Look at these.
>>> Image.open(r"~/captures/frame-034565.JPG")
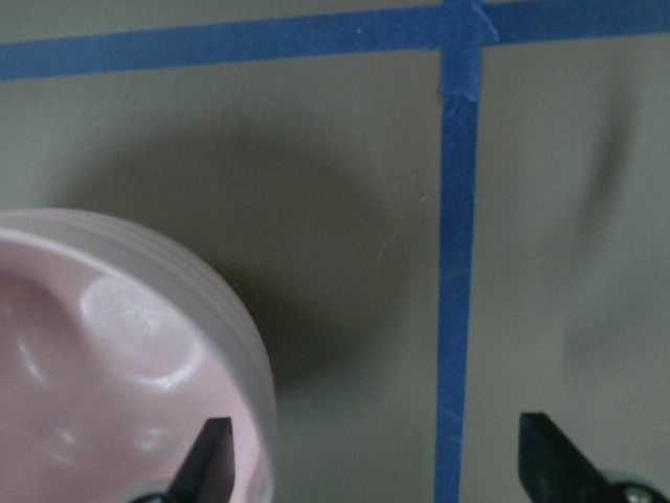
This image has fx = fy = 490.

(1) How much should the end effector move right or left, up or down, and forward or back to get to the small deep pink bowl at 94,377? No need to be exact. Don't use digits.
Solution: ten centimetres to the left; one centimetre up; two centimetres forward
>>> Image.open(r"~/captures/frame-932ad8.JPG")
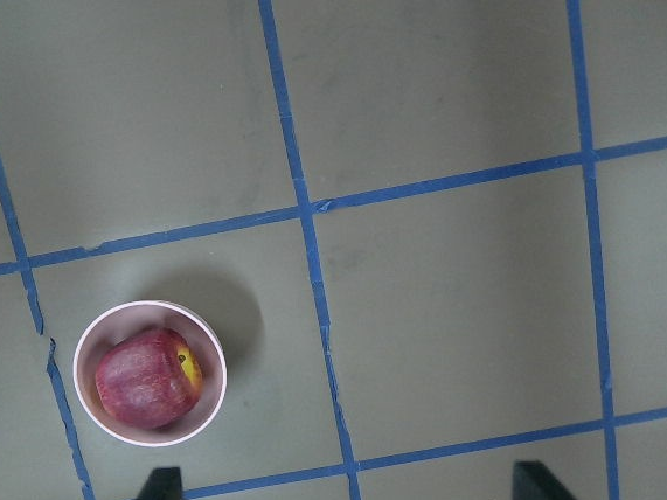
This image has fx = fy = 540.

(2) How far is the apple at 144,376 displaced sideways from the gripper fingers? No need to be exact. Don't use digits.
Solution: fourteen centimetres to the left
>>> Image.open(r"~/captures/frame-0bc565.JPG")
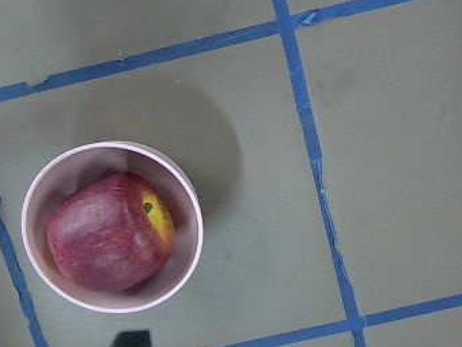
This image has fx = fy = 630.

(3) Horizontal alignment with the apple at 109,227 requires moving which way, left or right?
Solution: left
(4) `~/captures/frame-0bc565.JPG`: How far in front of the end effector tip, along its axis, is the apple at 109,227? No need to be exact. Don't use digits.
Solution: twenty-five centimetres
